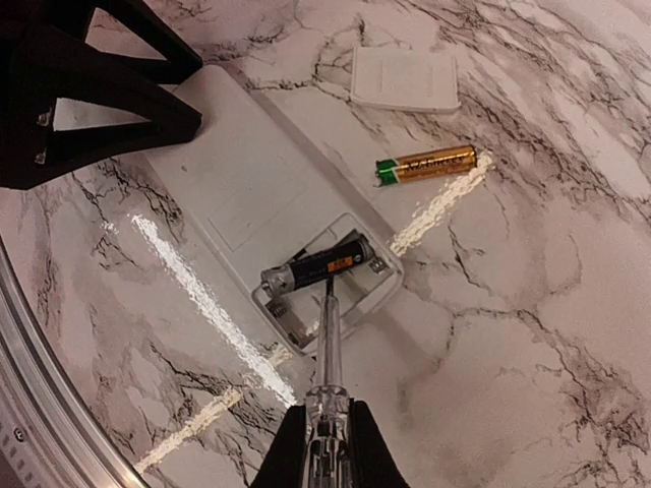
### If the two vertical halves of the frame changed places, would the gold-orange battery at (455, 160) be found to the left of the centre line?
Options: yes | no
yes

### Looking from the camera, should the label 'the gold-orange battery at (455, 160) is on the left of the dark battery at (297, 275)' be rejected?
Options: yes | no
yes

